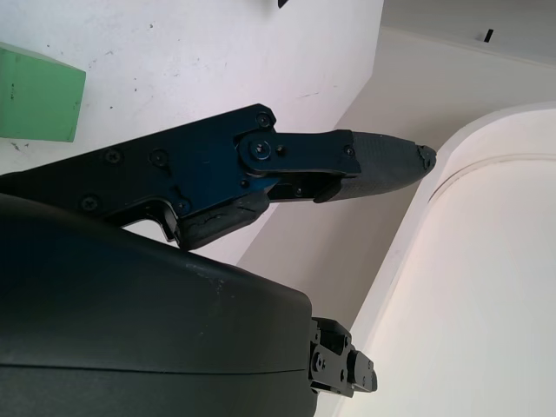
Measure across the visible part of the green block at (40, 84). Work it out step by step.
True span ≈ 5.2 cm
Edges: (37, 139), (43, 55)
Span in the image = sqrt((43 - 37)^2 + (139 - 55)^2) = 84 px
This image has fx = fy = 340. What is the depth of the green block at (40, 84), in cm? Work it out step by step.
Depth = focal length * true span / span in the image = 340 * 5.2 / 84 = 21.0 cm
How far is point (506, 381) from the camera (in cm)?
78.1
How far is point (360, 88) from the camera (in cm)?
94.5
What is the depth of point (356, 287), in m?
0.998
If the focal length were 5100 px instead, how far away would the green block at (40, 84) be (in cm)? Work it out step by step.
Depth = focal length * true span / span in the image = 5100 * 5.2 / 84 = 315.7 cm
